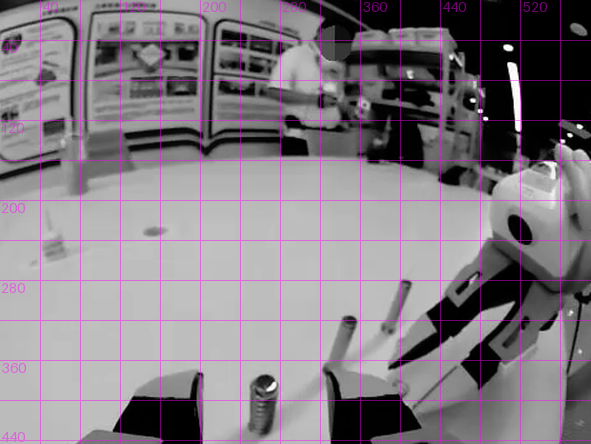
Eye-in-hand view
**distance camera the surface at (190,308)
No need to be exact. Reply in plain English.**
It's 24 centimeters away.

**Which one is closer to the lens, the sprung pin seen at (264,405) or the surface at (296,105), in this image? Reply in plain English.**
Looks like the sprung pin seen at (264,405).

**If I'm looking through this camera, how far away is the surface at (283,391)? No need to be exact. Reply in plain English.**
It's roughly 17 centimeters from the lens.

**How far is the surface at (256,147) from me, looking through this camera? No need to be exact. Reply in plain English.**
I'd say 247 centimeters.

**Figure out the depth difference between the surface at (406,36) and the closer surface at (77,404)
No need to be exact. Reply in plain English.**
Just about 180 centimeters.

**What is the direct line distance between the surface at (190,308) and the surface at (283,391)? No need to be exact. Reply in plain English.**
Looks like 13 centimeters.

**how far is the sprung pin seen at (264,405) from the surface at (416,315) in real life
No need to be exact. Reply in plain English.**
I'd say 22 centimeters.

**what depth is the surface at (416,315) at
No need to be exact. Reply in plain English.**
Close to 27 centimeters.

